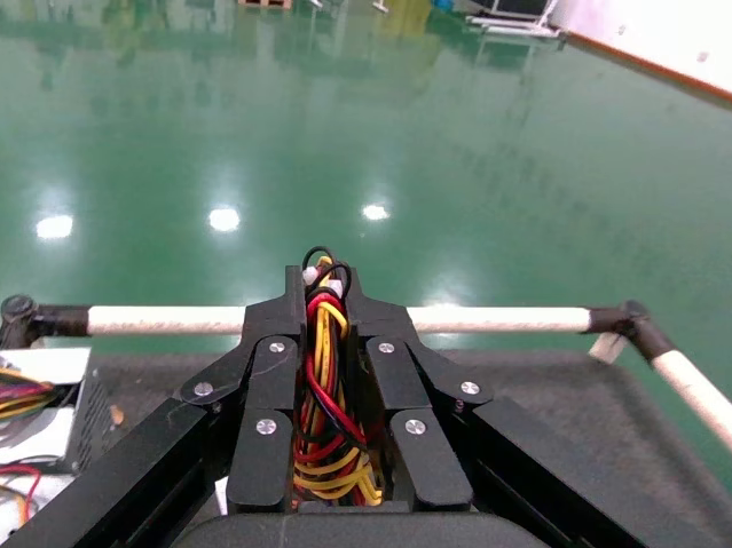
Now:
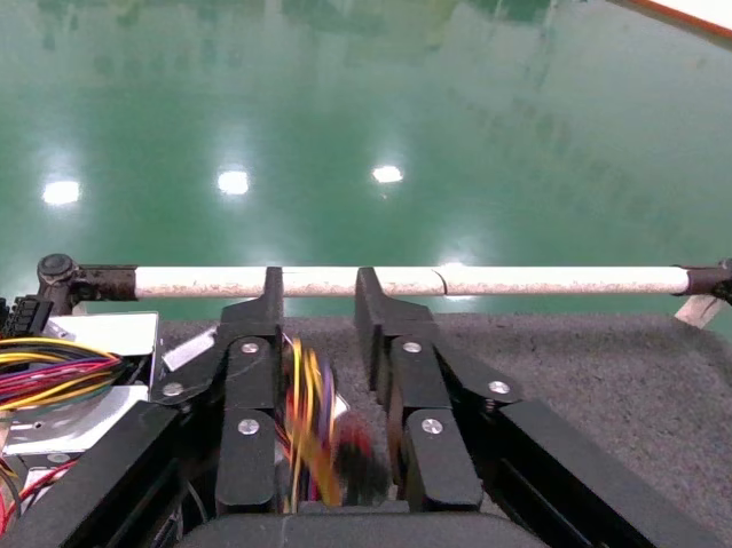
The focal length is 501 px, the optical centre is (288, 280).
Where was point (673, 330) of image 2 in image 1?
[583, 364]
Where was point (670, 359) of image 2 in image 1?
[579, 392]
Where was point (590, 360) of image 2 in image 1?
[505, 393]
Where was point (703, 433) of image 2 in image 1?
[600, 458]
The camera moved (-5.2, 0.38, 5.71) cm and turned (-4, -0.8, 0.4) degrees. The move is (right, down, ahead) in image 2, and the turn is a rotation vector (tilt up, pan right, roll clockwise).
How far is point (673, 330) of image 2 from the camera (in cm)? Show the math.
In image 1: (583, 364)
Lens distortion: small
Without the rotation = (583, 364) rotated by (4, 0.8, -0.4) degrees = (590, 327)
Disparity in x = 590 − 673 = -83 px
Pixels from centre = 590 − 288 = 302 px
Depth = (focal length × move right − pixels from centre × move ahead) / disparity = (501 × (-5.2) − 302 × 5.71) / (-83) = (-2605.2 − 1724.42) / (-83) = -4329.62 / (-83) = 52.2 cm
